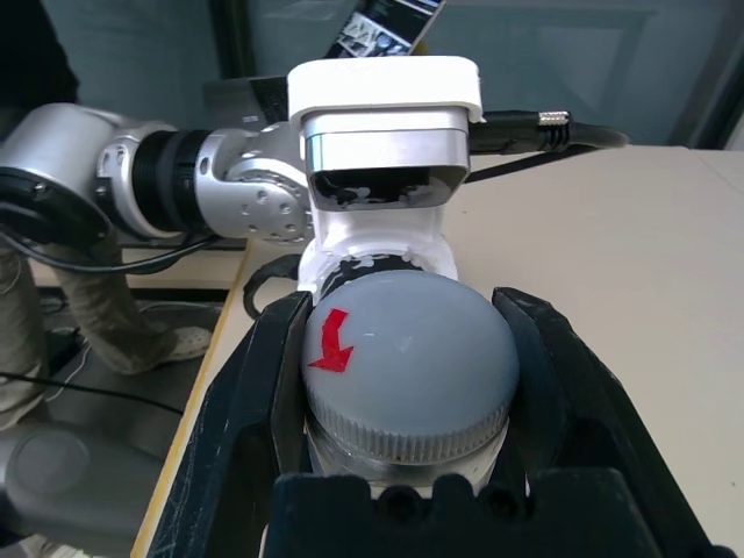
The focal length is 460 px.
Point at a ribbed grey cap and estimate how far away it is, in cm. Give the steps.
Location: (412, 366)
Edges: (303, 367), (517, 367)
Size in the image = 517 - 303 = 214 px
Actual size ~ 4.8 cm
Distance from the camera = focal length * actual size / size in the image = 460 * 4.8 / 214 = 10.3 cm
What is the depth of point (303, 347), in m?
0.106
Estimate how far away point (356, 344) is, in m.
0.101
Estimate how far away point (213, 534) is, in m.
0.062
